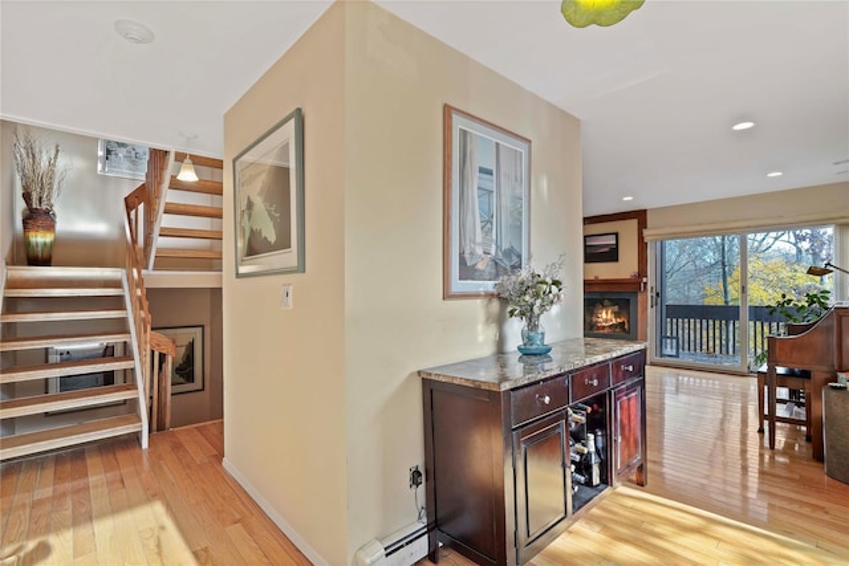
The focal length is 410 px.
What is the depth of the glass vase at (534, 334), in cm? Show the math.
Opposite edges: (533, 318), (533, 347)
Actual span ≈ 15.0 cm
Apparent span = 347 − 318 = 29 px
Distance = focal length × actual span / apparent span = 410 × 15.0 / 29 = 212.1 cm
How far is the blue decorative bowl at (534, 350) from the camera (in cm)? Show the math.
Opposite edges: (517, 349), (551, 349)
Actual span ≈ 17.5 cm
Apparent span = 551 − 517 = 34 px
Distance = focal length × actual span / apparent span = 410 × 17.5 / 34 = 211.0 cm
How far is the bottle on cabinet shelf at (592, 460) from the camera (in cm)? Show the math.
Opposite edges: (589, 433), (596, 486)
Actual span ≈ 28.8 cm
Apparent span = √((596 − 589)² + (486 − 433)²) = 53 px
Distance = focal length × actual span / apparent span = 410 × 28.8 / 53 = 222.8 cm
